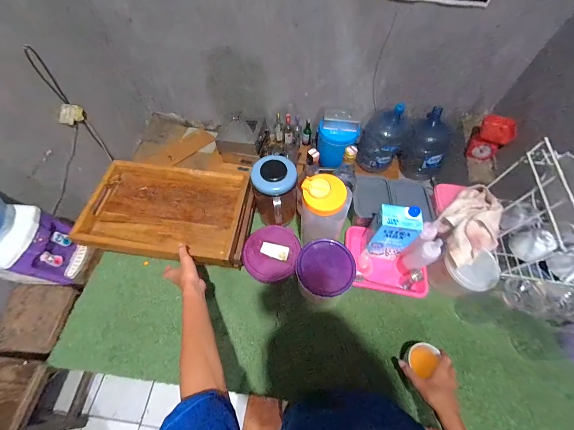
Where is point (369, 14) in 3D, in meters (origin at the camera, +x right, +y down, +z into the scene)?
(0.416, -1.009, 1.283)

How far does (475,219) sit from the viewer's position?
620 mm

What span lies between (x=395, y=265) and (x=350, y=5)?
4.229 ft

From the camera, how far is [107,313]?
2.235ft

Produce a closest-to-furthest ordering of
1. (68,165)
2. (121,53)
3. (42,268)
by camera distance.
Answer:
1. (42,268)
2. (68,165)
3. (121,53)

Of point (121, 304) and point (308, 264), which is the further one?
point (121, 304)

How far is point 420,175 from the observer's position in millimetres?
1768

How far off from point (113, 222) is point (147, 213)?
3.39 inches

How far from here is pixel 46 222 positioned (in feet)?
3.722

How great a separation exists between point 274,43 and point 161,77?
0.950m

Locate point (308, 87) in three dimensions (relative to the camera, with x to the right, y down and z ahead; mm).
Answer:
(138, -828, 1653)

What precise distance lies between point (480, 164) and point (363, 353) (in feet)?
4.382

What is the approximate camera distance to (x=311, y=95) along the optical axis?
169.1cm

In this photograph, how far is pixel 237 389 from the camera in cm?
59.8

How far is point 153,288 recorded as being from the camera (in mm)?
714

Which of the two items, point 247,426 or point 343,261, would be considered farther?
point 247,426

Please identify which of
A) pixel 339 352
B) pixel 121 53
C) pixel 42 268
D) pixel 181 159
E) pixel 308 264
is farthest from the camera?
pixel 181 159

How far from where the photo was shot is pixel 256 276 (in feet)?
2.063

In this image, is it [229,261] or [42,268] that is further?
[42,268]

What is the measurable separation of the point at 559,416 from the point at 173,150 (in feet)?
7.807

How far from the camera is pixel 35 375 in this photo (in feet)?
3.637

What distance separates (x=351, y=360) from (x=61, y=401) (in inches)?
65.79

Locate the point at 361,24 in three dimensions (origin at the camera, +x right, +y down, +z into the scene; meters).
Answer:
(0.385, -0.988, 1.318)
